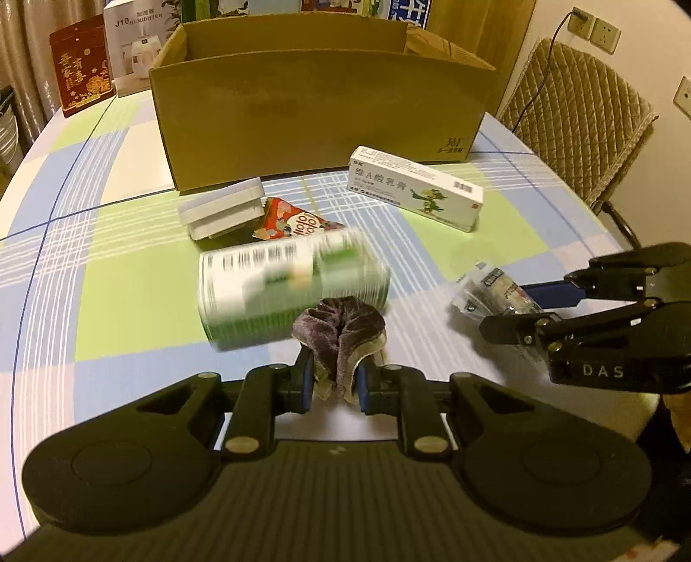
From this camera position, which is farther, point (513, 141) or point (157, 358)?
point (513, 141)

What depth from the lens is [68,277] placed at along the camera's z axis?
0.205 m

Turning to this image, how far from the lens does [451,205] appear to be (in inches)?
10.58

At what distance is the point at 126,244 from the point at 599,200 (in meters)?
0.964

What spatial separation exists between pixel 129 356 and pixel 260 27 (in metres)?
0.404

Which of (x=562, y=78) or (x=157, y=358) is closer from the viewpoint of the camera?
(x=157, y=358)

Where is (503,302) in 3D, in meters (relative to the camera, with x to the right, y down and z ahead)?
(0.100, 0.017, 0.176)

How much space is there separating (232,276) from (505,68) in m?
1.072

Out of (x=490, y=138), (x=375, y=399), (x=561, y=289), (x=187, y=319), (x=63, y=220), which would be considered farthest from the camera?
(x=490, y=138)

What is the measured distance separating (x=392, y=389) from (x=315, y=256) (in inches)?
4.40

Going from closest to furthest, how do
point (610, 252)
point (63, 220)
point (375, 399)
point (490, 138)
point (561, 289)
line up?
point (375, 399) < point (561, 289) < point (63, 220) < point (610, 252) < point (490, 138)

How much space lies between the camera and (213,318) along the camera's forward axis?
0.562ft

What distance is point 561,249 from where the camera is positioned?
28.9 centimetres

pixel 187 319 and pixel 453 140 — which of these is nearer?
pixel 187 319

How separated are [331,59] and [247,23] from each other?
21.2 cm

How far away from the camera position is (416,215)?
0.952ft

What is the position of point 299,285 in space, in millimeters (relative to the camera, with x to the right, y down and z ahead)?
(-22, 6, 185)

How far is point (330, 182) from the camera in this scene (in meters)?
0.305

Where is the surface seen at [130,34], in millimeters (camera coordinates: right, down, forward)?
(-331, -383, 323)

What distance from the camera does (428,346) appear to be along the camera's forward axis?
0.209m

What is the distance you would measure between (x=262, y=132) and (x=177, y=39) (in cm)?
17.1

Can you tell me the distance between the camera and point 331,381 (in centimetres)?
13.2

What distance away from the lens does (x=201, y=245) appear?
24.1 centimetres
